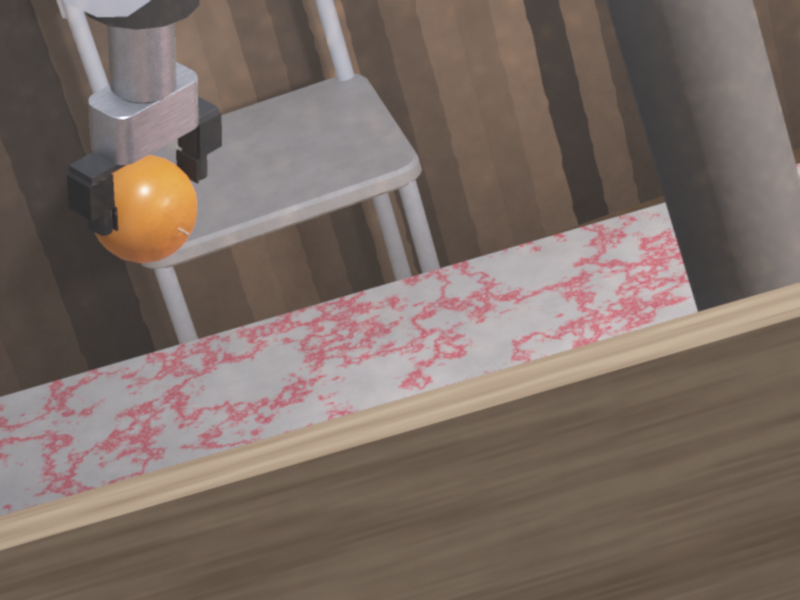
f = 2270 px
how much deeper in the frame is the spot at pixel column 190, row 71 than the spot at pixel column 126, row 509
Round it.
3 ft behind.
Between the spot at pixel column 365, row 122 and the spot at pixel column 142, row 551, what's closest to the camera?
The spot at pixel column 142, row 551 is nearer the lens.
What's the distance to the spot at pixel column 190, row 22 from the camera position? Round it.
Estimated at 12 ft.
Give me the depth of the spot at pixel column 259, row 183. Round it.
Approximately 11 ft.
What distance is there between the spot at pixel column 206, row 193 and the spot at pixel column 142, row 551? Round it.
Roughly 9 ft.
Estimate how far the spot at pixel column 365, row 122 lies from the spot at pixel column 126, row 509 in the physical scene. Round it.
About 9 ft apart.
